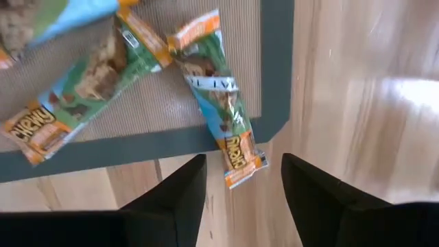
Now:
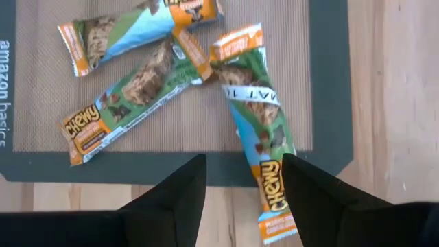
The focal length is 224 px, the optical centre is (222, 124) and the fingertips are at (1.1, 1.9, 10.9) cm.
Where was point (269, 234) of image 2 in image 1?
[232, 182]
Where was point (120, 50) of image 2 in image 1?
[51, 36]
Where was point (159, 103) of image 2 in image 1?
[118, 93]
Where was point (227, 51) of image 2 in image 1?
[186, 40]
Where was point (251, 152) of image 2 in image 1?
[216, 130]
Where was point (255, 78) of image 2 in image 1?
[216, 68]
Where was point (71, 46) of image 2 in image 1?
out of view
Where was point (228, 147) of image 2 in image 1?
[193, 123]
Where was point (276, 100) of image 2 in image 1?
[235, 86]
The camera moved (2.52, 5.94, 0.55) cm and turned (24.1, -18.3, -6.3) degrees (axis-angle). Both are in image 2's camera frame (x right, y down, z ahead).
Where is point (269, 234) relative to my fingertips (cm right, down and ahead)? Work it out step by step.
Same point in image 1: (232, 182)
Lens distortion: small
Corrected for the turn = (232, 182) rotated by (-24.1, 18.3, 6.3) degrees = (306, 319)
Shift in y = 319 - 234 = 85 px
Pixels from centre = 319 - 124 = 195 px
Depth = (focal length * move down - pixels from centre * move ahead) / shift = (224 * 5.94 - 195 * 0.55) / 85 = (1330.56 - 107.25) / 85 = 1223.31 / 85 = 14.4 cm
Right of the camera = (x - centre x) * depth / focal length = (269 - 222) * 14.4 / 224 = 3.0 cm
Down from the camera = (y - centre y) * depth / focal length = (234 - 124) * 14.4 / 224 = 7.1 cm
Offset = (right, down, depth) - fingertips = (3.0, 7.1, 14.4) - (1.1, 1.9, 10.9) = (1.9, 5.2, 3.5) cm
If I closed now, would that point be between the fingertips? no
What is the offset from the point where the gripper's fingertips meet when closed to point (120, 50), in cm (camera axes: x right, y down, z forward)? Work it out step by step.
Same point in image 1: (51, 36)
Lens distortion: small
Corrected for the turn = (51, 36) rotated by (-24.1, 18.3, 6.3) degrees = (156, 130)
Shift in y = 130 - 50 = 80 px
Pixels from centre = 130 - 124 = 6 px
Depth = (focal length * move down - pixels from centre * move ahead) / shift = (224 * 5.94 - 6 * 0.55) / 80 = (1330.56 - 3.3) / 80 = 1327.26 / 80 = 16.6 cm
Right of the camera = (x - centre x) * depth / focal length = (120 - 222) * 16.6 / 224 = -7.6 cm
Down from the camera = (y - centre y) * depth / focal length = (50 - 124) * 16.6 / 224 = -5.5 cm
Offset = (right, down, depth) - fingertips = (-7.6, -5.5, 16.6) - (1.1, 1.9, 10.9) = (-8.7, -7.4, 5.7) cm
If I closed now, would that point be between the fingertips? no
